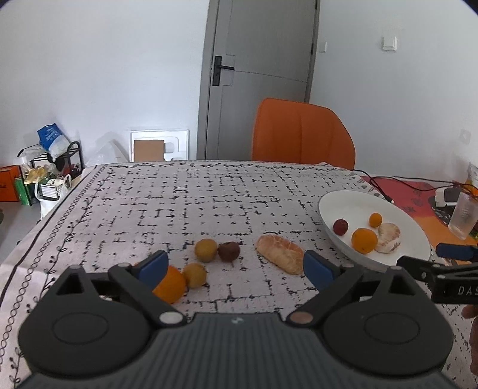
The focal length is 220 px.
narrower than 4 cm, the dark brown fruit at pixel (229, 250)?
A. Yes
B. No
Answer: A
The round white plate at pixel (352, 206) to the small orange fruit at pixel (364, 238), how far?
A. 2.4 cm
B. 11.0 cm
C. 23.6 cm
D. 5.1 cm
Answer: B
Out of the round white plate and the small orange fruit at pixel (364, 238), which one is the farther away?
A. the round white plate
B. the small orange fruit
Answer: A
Checking: how far is the dark brown fruit at pixel (229, 250) from my camera right now?
A. 53.9 cm
B. 24.9 cm
Answer: B
